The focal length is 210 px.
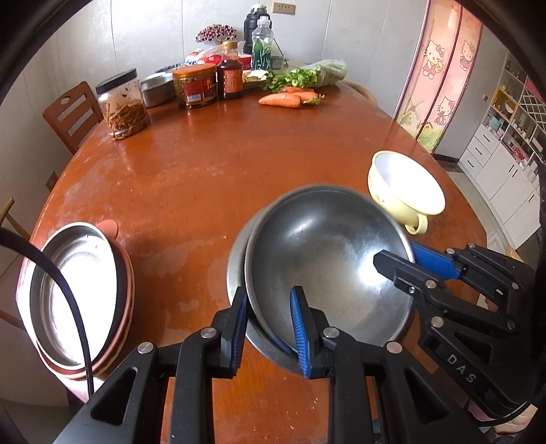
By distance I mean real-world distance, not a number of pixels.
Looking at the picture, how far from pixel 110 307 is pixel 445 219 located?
0.439 meters

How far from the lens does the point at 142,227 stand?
20.6cm

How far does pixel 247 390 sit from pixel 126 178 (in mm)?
312

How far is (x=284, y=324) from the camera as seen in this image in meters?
0.117

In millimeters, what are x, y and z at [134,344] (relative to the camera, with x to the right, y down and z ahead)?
(-121, 94, 140)

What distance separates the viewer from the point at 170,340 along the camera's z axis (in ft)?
0.484

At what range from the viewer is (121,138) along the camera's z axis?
0.317 metres

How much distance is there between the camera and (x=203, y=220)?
0.216 metres

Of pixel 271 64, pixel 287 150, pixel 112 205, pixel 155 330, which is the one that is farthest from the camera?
pixel 271 64

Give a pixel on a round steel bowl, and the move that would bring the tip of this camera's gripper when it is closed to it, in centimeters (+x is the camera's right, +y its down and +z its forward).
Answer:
(324, 260), offset (3.8, -2.0, 1.4)

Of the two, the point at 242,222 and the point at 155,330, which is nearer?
the point at 155,330

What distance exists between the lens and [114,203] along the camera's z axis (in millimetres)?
225

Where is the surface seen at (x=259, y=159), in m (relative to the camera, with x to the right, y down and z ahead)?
(-0.017, -0.111, 0.279)

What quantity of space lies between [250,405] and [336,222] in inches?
6.11

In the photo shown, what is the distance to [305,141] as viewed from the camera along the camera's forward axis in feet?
1.039

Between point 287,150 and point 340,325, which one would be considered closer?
point 340,325

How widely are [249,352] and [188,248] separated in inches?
4.50

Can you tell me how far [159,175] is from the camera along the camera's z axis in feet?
0.838
